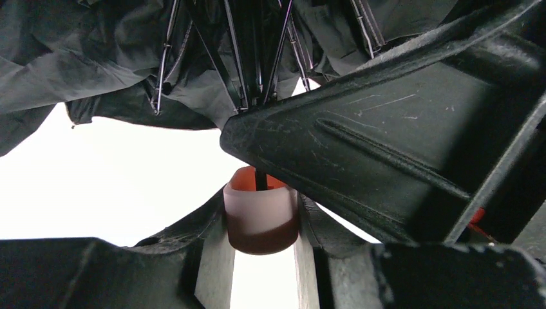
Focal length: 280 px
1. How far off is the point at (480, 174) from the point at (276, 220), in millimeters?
Somewhere around 70 millimeters.
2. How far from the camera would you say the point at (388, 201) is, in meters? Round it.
Its depth is about 0.09 meters.
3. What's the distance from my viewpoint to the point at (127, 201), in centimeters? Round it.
36 centimeters, roughly.
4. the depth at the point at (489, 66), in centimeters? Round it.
It's roughly 8 centimeters from the lens.
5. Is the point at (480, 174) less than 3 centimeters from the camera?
No.
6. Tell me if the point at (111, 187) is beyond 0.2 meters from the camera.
Yes.
